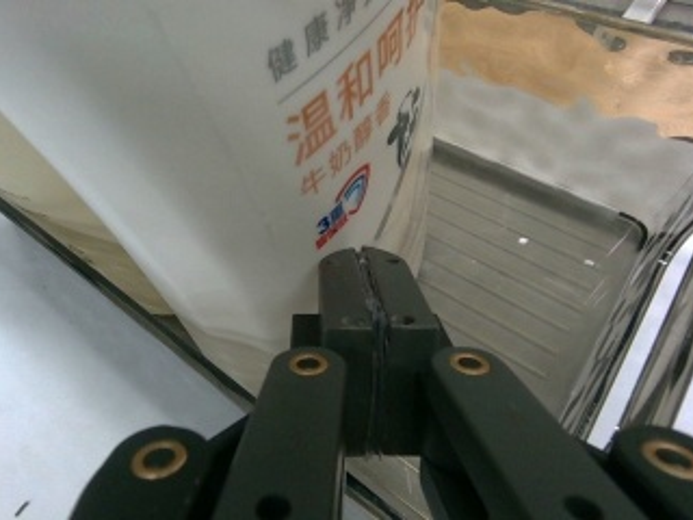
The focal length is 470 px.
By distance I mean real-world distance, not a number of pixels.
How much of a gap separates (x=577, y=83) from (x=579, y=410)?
0.111 metres

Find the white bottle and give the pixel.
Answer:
(185, 139)

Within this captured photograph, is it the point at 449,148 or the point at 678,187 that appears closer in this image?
the point at 678,187

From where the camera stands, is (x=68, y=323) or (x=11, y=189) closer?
(x=11, y=189)

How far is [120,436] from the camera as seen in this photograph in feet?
0.546

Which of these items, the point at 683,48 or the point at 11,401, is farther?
the point at 11,401

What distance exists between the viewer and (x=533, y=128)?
0.626ft

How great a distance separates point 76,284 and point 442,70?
18.2cm

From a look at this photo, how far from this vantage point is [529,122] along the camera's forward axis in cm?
18.9

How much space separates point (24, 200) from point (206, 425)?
0.314ft

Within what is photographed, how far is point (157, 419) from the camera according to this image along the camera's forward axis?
169 millimetres

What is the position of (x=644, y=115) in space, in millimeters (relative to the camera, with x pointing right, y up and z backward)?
(99, 48, -162)

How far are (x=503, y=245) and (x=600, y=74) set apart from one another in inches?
2.69

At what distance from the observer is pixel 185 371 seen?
177 mm

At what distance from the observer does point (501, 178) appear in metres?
0.210

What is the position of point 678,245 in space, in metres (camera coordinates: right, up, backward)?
(0.098, 0.004, -0.144)

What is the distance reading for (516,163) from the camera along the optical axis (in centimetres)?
20.9

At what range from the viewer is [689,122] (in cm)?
15.6
